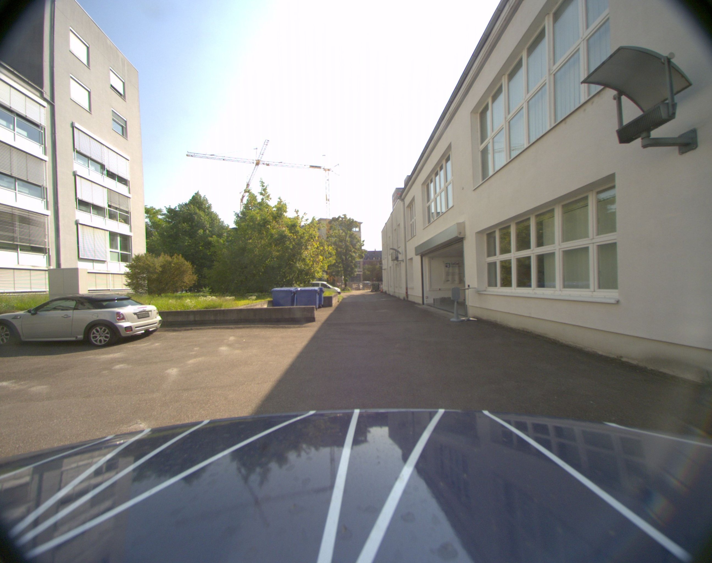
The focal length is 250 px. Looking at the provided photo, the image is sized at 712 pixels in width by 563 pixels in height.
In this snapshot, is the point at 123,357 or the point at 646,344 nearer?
the point at 646,344

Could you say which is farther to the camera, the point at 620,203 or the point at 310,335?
the point at 310,335

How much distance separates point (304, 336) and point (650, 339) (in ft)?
23.9

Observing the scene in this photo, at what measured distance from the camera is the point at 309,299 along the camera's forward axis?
44.7ft

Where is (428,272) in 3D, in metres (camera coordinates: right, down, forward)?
(4.52, -0.75, 15.96)

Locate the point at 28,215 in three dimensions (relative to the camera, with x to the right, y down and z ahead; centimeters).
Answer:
(-1730, -358, 1314)

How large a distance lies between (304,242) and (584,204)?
15.6 metres

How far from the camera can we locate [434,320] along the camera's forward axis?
1053cm

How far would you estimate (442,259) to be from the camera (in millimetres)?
16012

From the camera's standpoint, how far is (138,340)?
26.2ft

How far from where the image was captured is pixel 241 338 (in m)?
7.79

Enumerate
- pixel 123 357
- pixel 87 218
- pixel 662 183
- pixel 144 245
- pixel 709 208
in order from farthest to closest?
pixel 144 245 → pixel 87 218 → pixel 123 357 → pixel 662 183 → pixel 709 208

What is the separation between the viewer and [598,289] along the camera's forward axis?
15.7 feet

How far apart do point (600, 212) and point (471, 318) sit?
541 cm

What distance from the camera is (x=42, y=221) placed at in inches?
555

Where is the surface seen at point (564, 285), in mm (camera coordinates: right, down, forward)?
(4581, 35, 5527)

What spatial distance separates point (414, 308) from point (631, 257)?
449 inches

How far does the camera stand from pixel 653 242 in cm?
360

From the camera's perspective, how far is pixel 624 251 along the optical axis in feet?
13.0

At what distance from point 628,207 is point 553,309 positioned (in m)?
2.34

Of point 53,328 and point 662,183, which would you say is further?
point 53,328

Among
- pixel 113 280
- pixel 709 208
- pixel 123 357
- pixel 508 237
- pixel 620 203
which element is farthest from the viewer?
pixel 113 280

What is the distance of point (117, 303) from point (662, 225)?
11.9 m
